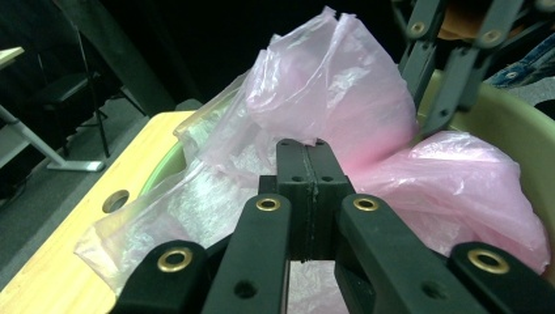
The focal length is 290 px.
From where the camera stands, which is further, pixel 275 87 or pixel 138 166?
pixel 138 166

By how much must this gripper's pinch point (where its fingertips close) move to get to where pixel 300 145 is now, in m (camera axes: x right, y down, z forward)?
(0.000, -0.012, 0.001)

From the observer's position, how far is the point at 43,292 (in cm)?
39.0

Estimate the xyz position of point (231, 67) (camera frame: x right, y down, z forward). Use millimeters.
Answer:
(-219, -422, 1333)

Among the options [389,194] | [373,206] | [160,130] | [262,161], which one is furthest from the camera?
[160,130]

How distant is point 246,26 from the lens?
3.769 ft

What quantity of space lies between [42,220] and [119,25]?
1151 millimetres

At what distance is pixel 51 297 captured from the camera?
14.95 inches

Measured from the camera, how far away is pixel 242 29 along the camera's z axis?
3.823ft

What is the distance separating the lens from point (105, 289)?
36.6 cm

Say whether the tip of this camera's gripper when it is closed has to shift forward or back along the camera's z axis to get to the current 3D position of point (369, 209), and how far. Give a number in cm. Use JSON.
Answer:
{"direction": "back", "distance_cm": 4.2}

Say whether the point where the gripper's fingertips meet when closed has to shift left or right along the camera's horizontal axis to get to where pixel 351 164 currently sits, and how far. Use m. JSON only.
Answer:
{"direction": "right", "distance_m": 0.024}

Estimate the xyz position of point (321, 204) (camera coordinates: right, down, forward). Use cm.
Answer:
(1.3, 1.4, 8.4)

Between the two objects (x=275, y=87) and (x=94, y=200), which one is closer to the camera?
(x=275, y=87)

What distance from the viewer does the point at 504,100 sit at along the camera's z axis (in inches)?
6.01

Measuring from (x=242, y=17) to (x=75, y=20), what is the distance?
30.09 inches

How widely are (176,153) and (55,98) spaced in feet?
6.31

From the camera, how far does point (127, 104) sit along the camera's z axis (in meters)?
2.33

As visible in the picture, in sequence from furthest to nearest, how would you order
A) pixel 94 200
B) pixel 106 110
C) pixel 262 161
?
pixel 106 110
pixel 94 200
pixel 262 161

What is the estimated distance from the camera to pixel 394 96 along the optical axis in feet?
0.40

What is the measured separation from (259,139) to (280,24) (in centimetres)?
107.2

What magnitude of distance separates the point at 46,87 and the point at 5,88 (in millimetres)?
210

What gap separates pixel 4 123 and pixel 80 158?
42.9 cm

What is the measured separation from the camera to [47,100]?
5.456 ft

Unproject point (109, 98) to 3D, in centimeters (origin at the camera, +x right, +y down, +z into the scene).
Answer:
(-144.0, -50.1, 241.6)

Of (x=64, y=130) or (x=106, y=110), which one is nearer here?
(x=64, y=130)

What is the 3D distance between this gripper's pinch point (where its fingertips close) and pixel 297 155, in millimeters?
14
